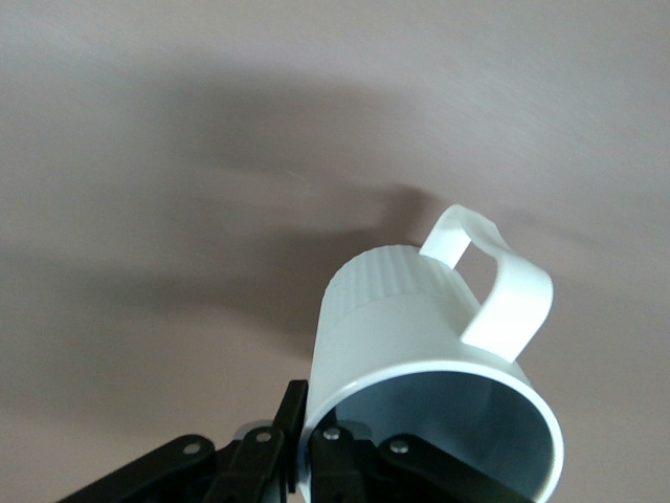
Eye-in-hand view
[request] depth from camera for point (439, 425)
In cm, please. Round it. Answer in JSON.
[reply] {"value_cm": 18}
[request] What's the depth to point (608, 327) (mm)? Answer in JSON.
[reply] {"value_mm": 237}
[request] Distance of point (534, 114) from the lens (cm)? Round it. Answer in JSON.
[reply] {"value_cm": 20}
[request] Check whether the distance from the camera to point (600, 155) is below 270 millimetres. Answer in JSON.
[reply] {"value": true}
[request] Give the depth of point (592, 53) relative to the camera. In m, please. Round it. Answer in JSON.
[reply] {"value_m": 0.19}
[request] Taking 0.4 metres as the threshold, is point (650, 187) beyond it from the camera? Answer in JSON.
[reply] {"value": false}
